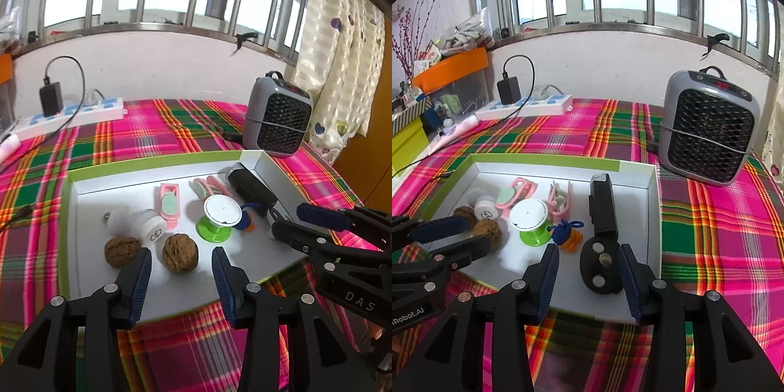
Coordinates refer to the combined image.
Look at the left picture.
Depth of the white power strip at (89, 116) minus depth of the white round cap at (153, 228)?
Answer:
roughly 14.4 cm
Depth of the grey fan heater at (279, 118) minus depth of the green-and-white stand at (220, 216)?
Answer:
roughly 9.4 cm
Depth of pixel (119, 90) minus depth of pixel (149, 328)?
Answer:
roughly 32.2 cm
Depth of pixel (285, 180) minus depth of pixel (285, 331)?
Answer:
roughly 9.4 cm
Depth of pixel (256, 55) minus depth of pixel (233, 277)?
Answer:
roughly 37.7 cm
distance from camera to pixel (318, 165)?
Answer:
roughly 34.3 cm
